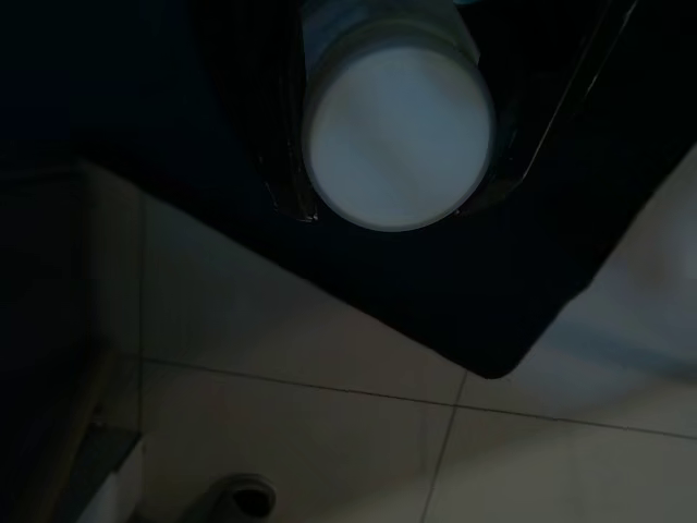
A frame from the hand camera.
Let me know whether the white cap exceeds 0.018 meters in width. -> yep
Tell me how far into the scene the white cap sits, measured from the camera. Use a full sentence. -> The distance from the camera to the white cap comes out to 0.069 meters.
